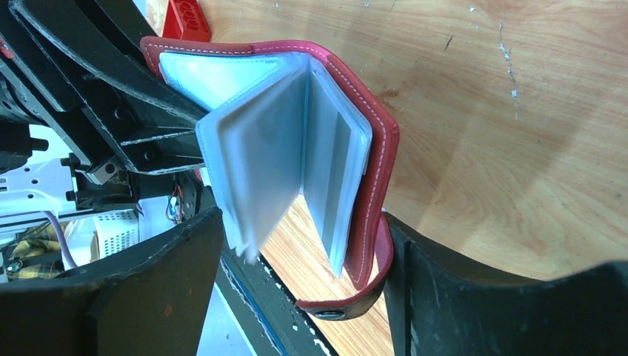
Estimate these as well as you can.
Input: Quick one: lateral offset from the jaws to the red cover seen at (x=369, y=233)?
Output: Right 30 millimeters.
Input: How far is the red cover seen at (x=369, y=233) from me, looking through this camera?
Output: About 128 millimeters.
